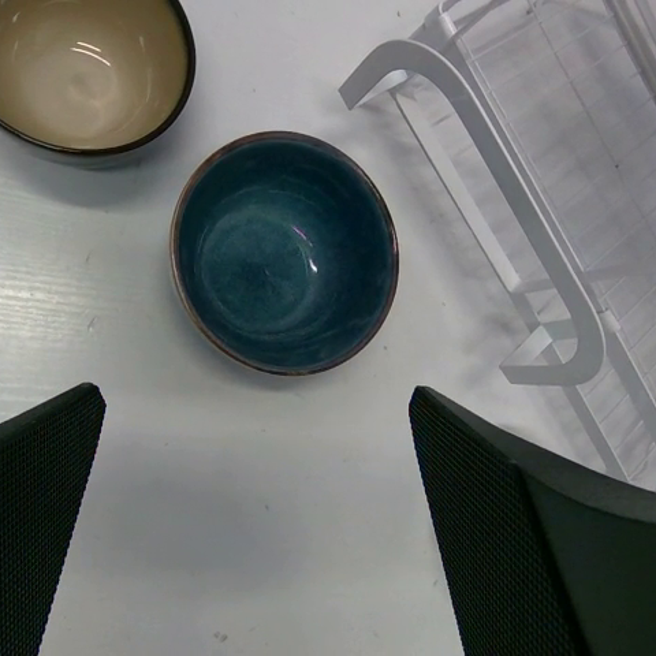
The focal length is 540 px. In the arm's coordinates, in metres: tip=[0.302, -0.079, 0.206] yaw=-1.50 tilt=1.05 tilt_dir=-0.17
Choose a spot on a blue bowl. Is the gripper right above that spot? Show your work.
Blue bowl: at (284, 249)
Where the gripper would land: (147, 394)
Gap right in the image ≈ 0.087 m
Gap up in the image ≈ 0.099 m
Image right, in the arm's axes = (cos(yaw), sin(yaw)) = (cos(-1.50), sin(-1.50)) = (0.071, -0.997)
Image up, in the arm's axes = (-sin(yaw), cos(yaw)) = (0.997, 0.071)
Move = gap right · image right + gap up · image up = 0.087 · (0.071, -0.997) + 0.099 · (0.997, 0.071) = (0.105, -0.080) m
New position = tip + move = (0.302, -0.079) + (0.105, -0.080) = (0.407, -0.159) m
Length of the move = √(0.105² + (-0.080)²) = 0.132 m
Lined up (within 0.02 m)? 0.132 ≥ 0.02, so no
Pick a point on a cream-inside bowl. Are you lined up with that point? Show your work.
Cream-inside bowl: at (81, 75)
Where the gripper would land: (147, 394)
Gap right in the image ≈ -0.050 m
Gap up in the image ≈ 0.192 m
Image right, in the arm's axes = (cos(yaw), sin(yaw)) = (cos(-1.50), sin(-1.50)) = (0.071, -0.997)
Image up, in the arm's axes = (-sin(yaw), cos(yaw)) = (0.997, 0.071)
Move = gap right · image right + gap up · image up = -0.050 · (0.071, -0.997) + 0.192 · (0.997, 0.071) = (0.188, 0.063) m
New position = tip + move = (0.302, -0.079) + (0.188, 0.063) = (0.490, -0.016) m
Length of the move = √(0.188² + 0.063²) = 0.198 m
Lined up (within 0.02 m)? 0.198 ≥ 0.02, so no
